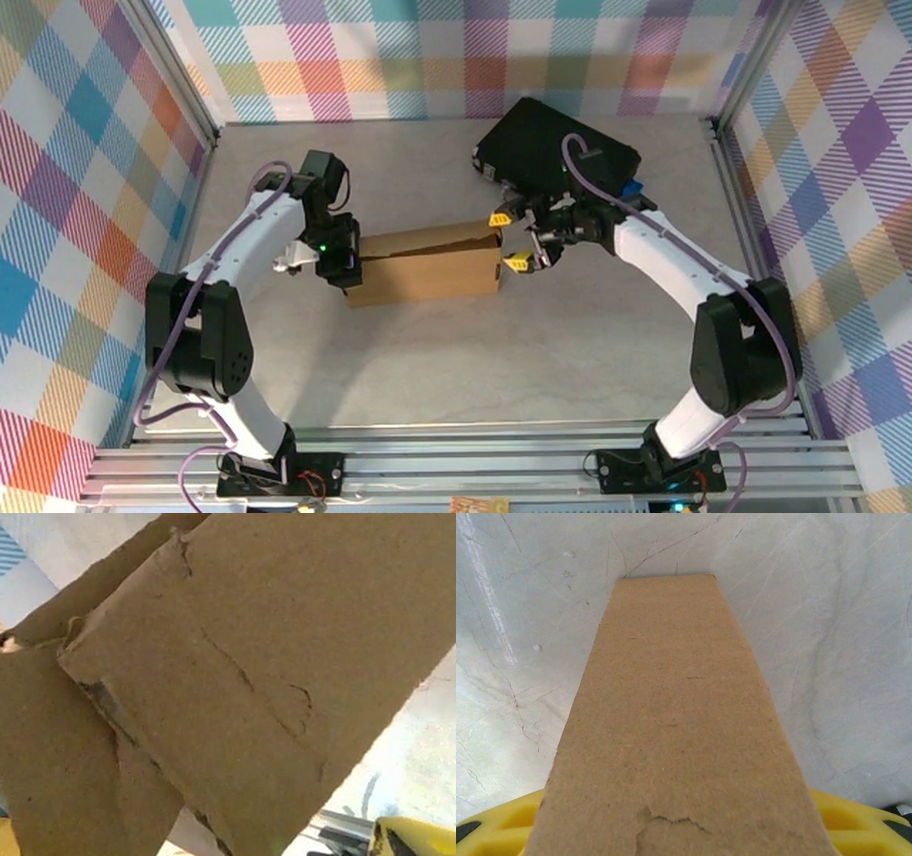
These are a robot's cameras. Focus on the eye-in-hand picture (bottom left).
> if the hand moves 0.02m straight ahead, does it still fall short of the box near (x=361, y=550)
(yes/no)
Yes.
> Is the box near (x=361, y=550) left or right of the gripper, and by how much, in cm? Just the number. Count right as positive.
3.2
